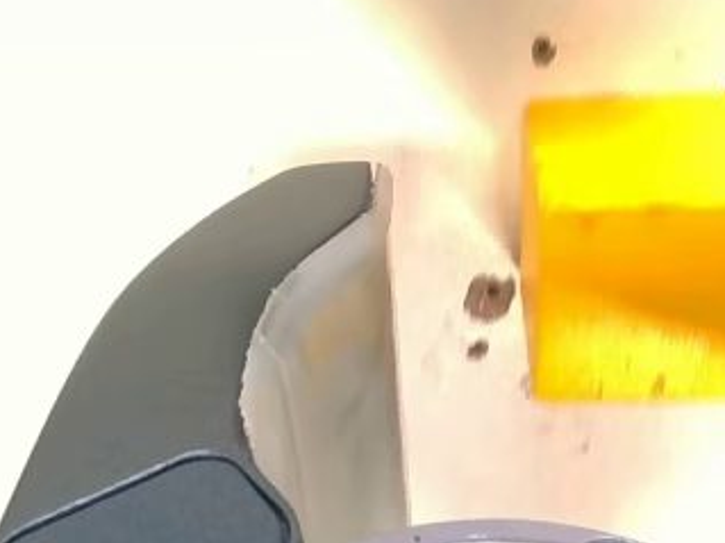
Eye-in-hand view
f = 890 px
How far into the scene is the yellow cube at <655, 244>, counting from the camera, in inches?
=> 4.8 in
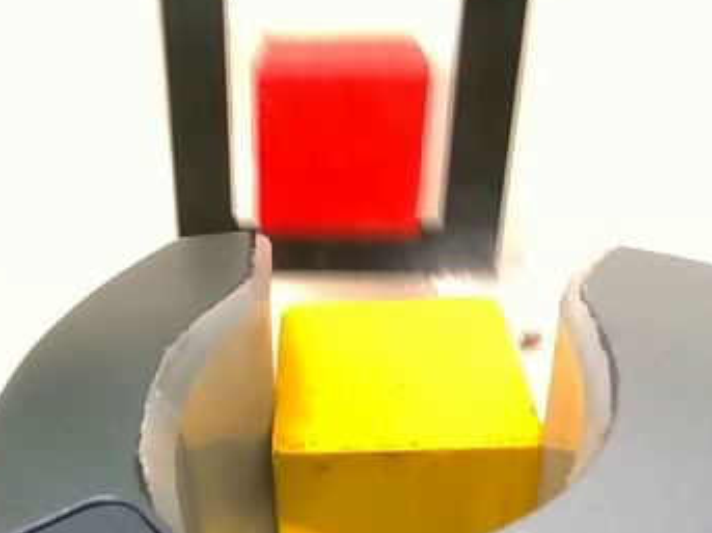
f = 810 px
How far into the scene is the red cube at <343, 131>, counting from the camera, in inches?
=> 7.9 in
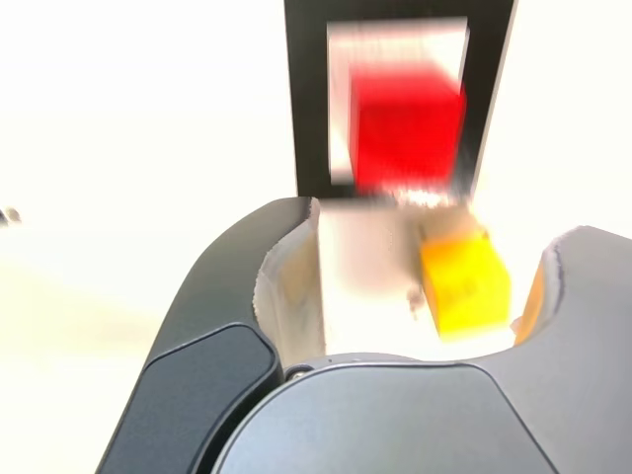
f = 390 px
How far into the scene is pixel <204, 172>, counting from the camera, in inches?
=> 7.6 in
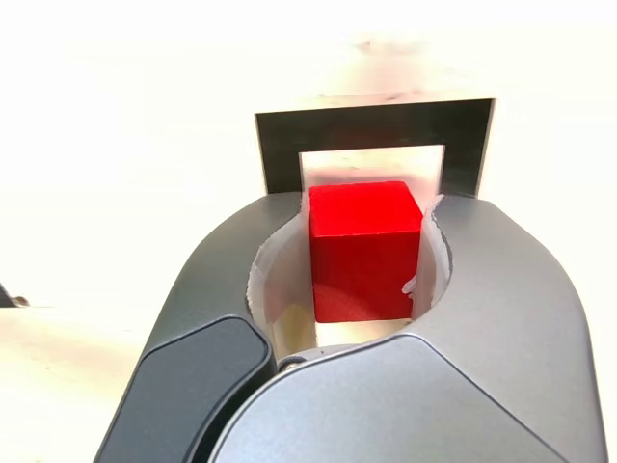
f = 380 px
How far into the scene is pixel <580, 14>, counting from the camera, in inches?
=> 4.8 in
